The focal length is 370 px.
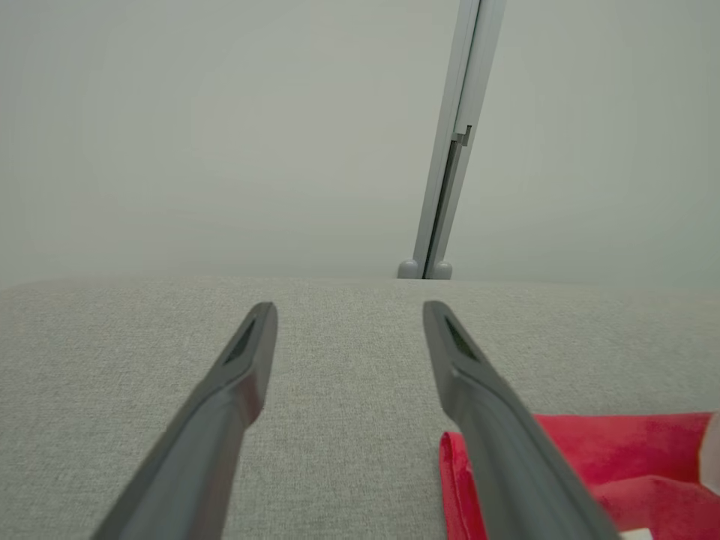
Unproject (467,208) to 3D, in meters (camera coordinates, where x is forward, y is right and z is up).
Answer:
(0.724, 0.212, 0.120)

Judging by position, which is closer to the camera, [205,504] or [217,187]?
[205,504]

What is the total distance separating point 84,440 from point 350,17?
618 mm

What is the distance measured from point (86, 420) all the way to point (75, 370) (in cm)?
5.4

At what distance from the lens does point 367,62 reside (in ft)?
1.940

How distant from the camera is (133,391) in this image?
234mm

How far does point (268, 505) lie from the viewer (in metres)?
0.177

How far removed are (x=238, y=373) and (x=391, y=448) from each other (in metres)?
0.164

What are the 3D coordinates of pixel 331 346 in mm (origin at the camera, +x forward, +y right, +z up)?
(291, -22, -61)

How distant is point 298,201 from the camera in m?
0.684

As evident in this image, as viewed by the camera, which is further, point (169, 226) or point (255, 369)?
point (169, 226)

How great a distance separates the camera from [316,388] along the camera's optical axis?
0.248 metres

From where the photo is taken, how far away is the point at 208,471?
60 mm

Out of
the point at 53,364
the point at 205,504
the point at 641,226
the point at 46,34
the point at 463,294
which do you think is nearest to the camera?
the point at 205,504

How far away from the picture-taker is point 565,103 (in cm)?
64.6

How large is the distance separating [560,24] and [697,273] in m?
0.685

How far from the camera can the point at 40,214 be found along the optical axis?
2.097 ft

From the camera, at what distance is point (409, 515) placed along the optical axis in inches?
6.98

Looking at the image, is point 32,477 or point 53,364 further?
point 53,364

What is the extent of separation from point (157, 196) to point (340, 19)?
0.422m

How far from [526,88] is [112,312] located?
687mm

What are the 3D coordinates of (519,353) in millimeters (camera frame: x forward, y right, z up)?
(300, 132, -69)

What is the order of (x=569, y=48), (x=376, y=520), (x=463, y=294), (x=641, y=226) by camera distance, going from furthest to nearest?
(x=641, y=226)
(x=569, y=48)
(x=463, y=294)
(x=376, y=520)
